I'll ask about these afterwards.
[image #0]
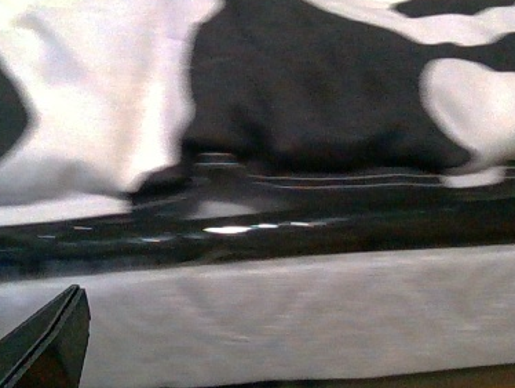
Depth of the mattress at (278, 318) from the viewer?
The mattress at (278, 318) sits about 19.0 cm away.
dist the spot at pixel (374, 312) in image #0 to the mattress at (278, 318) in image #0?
About 3.3 cm, straight-line.
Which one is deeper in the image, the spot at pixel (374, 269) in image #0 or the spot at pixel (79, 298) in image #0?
The spot at pixel (374, 269) in image #0, by depth.
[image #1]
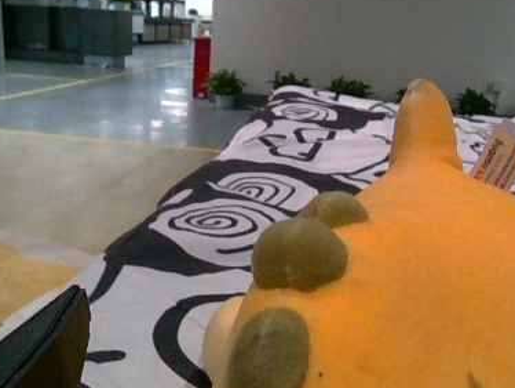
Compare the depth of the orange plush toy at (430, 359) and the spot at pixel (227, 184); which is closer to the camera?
The orange plush toy at (430, 359).
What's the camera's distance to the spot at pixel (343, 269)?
Depth: 13.7 cm.
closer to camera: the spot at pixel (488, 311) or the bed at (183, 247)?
The nearer one is the spot at pixel (488, 311).
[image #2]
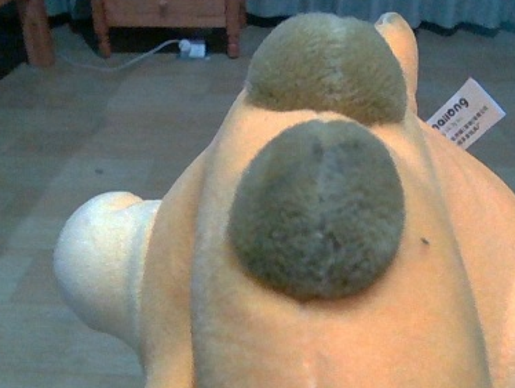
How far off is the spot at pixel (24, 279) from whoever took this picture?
The depth is 89.2 cm.
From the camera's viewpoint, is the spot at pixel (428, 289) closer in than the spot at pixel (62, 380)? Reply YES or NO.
YES
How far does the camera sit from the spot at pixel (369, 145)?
I'd say 7.0 cm.
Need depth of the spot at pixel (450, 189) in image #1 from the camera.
Roughly 21.9 cm from the viewpoint.
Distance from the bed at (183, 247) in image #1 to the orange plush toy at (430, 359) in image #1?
About 30.7 cm, straight-line.
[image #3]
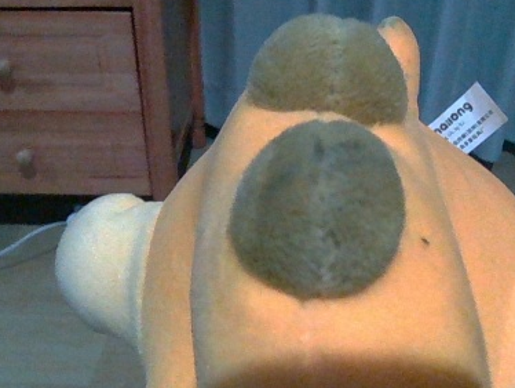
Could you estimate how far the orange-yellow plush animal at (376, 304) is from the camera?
The orange-yellow plush animal at (376, 304) sits about 6.8 cm away.
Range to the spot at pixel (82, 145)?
Maybe 83.9 cm.
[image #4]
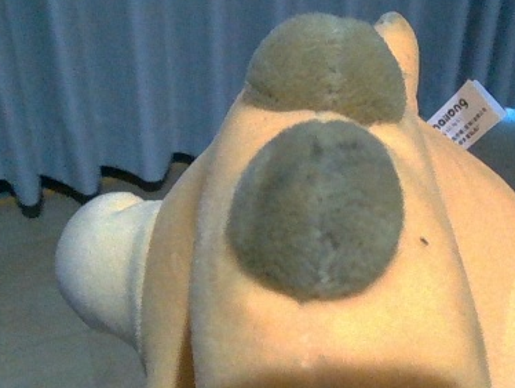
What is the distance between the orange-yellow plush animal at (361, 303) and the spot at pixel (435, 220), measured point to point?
Roughly 2.0 cm.
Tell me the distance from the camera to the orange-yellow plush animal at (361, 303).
Approximately 6.7 cm.
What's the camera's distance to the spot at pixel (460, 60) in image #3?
It's about 111.1 cm away.
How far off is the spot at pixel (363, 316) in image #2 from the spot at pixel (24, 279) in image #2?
roughly 92.0 cm
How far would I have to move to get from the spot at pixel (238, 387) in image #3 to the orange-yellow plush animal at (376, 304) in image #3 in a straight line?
My estimate is 2.0 cm.
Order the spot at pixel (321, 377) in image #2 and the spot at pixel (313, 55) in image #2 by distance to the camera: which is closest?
That's the spot at pixel (321, 377) in image #2.
